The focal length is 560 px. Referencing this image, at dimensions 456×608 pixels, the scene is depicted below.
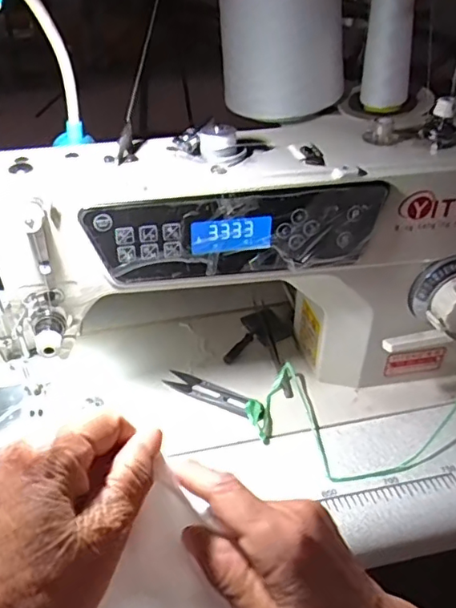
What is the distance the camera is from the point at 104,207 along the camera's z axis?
0.360m

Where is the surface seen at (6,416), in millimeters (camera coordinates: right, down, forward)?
(-197, 101, 488)

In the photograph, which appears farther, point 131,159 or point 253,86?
point 253,86

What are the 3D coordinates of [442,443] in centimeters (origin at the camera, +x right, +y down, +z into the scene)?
(17.4, 11.3, 46.1)

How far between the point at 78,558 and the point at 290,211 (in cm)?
26.4

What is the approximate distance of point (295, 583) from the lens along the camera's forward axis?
9.73 inches

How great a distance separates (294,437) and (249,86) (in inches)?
17.68

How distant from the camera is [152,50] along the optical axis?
2382 mm

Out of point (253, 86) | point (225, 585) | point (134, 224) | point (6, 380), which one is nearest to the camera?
point (225, 585)

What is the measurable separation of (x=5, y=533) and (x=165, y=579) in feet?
0.296

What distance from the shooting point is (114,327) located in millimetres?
576

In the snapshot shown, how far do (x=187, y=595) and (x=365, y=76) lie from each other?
0.638 meters

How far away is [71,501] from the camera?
0.218 meters

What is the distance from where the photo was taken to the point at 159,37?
2332 millimetres

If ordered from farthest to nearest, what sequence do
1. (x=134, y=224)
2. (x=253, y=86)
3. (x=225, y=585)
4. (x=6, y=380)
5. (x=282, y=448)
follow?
(x=253, y=86), (x=6, y=380), (x=282, y=448), (x=134, y=224), (x=225, y=585)

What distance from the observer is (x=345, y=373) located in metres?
0.507

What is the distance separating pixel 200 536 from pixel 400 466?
0.229 metres

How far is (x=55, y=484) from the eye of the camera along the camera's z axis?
21.3 centimetres

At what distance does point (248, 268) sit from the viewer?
0.409 meters

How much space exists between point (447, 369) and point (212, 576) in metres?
0.328

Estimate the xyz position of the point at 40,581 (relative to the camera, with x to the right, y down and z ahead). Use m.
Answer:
(-0.067, 0.099, 0.194)

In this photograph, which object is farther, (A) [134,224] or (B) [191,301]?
(B) [191,301]

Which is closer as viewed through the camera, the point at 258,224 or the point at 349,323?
the point at 258,224
